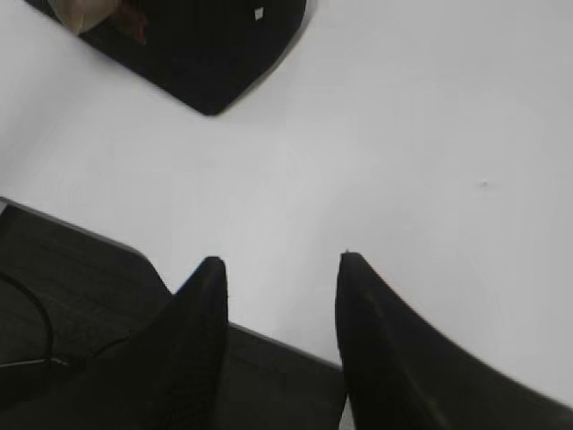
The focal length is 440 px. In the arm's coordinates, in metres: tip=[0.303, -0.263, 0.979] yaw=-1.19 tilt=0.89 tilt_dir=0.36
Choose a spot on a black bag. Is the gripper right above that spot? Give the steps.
Black bag: pixel (216, 53)
Where the gripper would land: (271, 368)
Offset right in the image ~ -0.046 m
Offset up in the image ~ 0.236 m
Image right, in the arm's axes = (cos(yaw), sin(yaw)) = (cos(-1.19), sin(-1.19)) = (0.372, -0.928)
Image up, in the arm's axes = (-sin(yaw), cos(yaw)) = (0.928, 0.372)
Move = offset right * image right + offset up * image up = -0.046 * (0.372, -0.928) + 0.236 * (0.928, 0.372) = (0.202, 0.130) m
Target = tip + move = (0.303, -0.263) + (0.202, 0.130) = (0.505, -0.133) m
Length of the move = sqrt(0.202**2 + 0.130**2) = 0.240 m
Lined up (within 0.02 m)? 0.240 >= 0.02, so no
